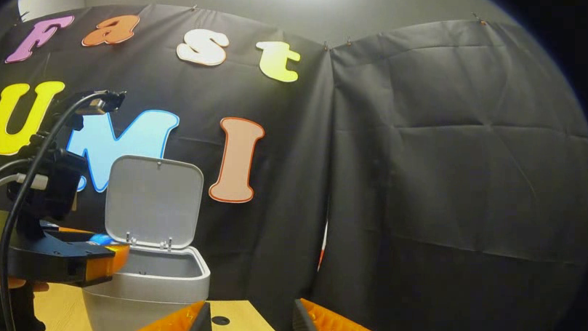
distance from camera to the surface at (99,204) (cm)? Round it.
It's 45 centimeters away.

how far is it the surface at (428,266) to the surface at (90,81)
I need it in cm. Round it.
That's roughly 117 centimeters.

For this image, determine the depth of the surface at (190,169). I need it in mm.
The depth is 428 millimeters.

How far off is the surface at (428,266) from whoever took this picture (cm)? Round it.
About 49 centimeters.

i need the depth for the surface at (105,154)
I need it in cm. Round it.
It's 47 centimeters away.

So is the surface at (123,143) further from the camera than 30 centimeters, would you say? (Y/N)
Y

